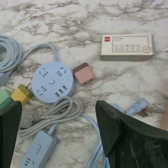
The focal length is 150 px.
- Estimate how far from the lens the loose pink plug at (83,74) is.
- about 36 centimetres
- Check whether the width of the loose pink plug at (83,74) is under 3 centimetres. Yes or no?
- no
